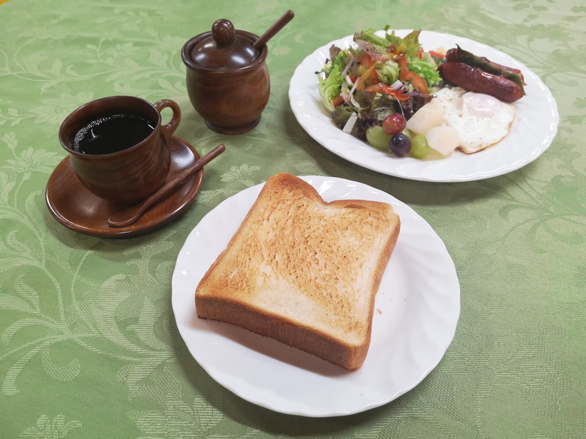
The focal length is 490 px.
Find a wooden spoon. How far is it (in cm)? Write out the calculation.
Pixel: (162, 191)
Edge pixels: (111, 227), (224, 147)
Size in the image = √((224 - 111)² + (227 - 147)²) = 138 px
Real size ≈ 11.4 cm
Depth = focal length × real size / size in the image = 490 × 11.4 / 138 = 40.5 cm
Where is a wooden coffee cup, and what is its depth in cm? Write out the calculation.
Pixel: (128, 161)
Edge pixels: (73, 167), (179, 123)
Size in the image = √((179 - 73)² + (167 - 123)²) = 115 px
Real size ≈ 9.0 cm
Depth = focal length × real size / size in the image = 490 × 9.0 / 115 = 38.3 cm
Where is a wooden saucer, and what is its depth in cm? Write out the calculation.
Pixel: (100, 209)
Edge pixels: (49, 210), (200, 184)
Size in the image = √((200 - 49)² + (210 - 184)²) = 153 px
Real size ≈ 12.8 cm
Depth = focal length × real size / size in the image = 490 × 12.8 / 153 = 41.0 cm
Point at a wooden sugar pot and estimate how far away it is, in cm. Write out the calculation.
Pixel: (229, 75)
Edge pixels: (221, 132), (233, 25)
Size in the image = √((233 - 221)² + (132 - 25)²) = 108 px
Real size ≈ 9.9 cm
Depth = focal length × real size / size in the image = 490 × 9.9 / 108 = 44.9 cm
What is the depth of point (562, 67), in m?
0.592
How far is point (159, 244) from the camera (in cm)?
39.9
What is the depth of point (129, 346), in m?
0.340
